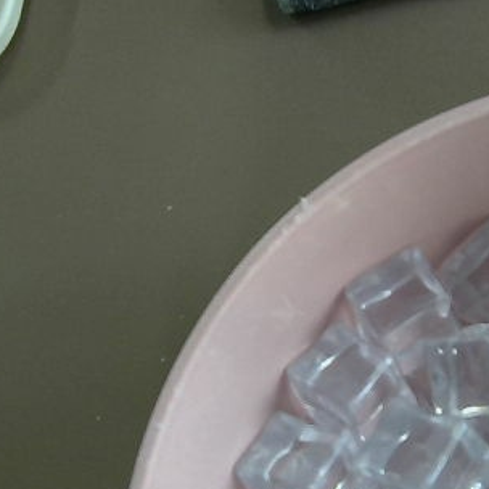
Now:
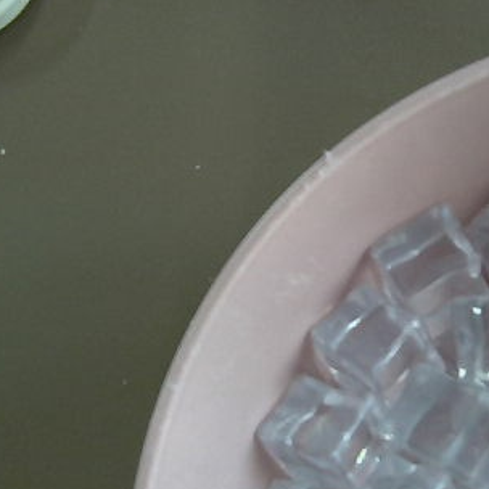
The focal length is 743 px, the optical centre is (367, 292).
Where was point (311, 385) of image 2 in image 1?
[287, 421]
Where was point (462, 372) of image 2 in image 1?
[438, 410]
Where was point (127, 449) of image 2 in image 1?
[104, 487]
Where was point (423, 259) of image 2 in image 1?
[396, 299]
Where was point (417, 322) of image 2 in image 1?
[390, 359]
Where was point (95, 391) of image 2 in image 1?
[72, 430]
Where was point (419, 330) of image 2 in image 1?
[391, 367]
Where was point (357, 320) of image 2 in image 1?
[332, 358]
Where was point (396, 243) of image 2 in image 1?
[370, 284]
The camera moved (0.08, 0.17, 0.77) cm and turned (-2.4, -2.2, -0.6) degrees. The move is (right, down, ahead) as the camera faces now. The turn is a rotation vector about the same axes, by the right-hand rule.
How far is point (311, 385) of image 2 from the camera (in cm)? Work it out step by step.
Same point in image 1: (287, 421)
Lens distortion: small
Without the rotation = (287, 421) rotated by (2.4, 2.2, 0.6) degrees = (315, 388)
Shift in x = 315 - 311 = 4 px, too small to triangulate
Depth by eye ~ 17.4 cm
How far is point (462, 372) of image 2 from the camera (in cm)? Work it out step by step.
Same point in image 1: (438, 410)
Lens distortion: small
Without the rotation = (438, 410) rotated by (2.4, 2.2, 0.6) degrees = (465, 380)
Shift in y = 380 - 372 = 8 px, too small to triangulate
Depth by eye ~ 17.1 cm
